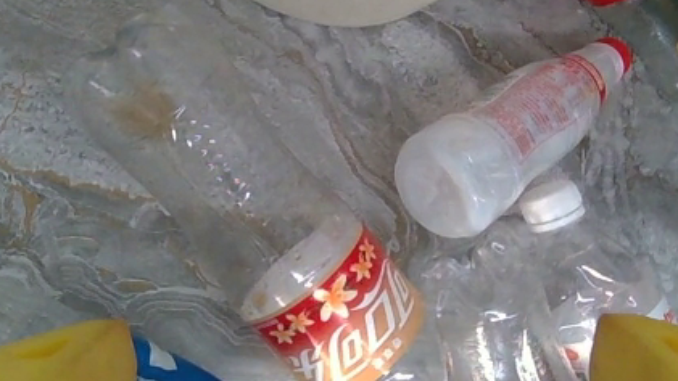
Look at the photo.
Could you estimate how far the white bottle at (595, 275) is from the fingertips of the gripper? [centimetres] From the fingertips, the distance to the white bottle at (595, 275) comes to 29.4 cm.
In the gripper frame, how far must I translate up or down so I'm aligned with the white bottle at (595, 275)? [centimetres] The TCP, moving up or down in the gripper's frame to center on the white bottle at (595, 275), needs to go 15.9 cm down.
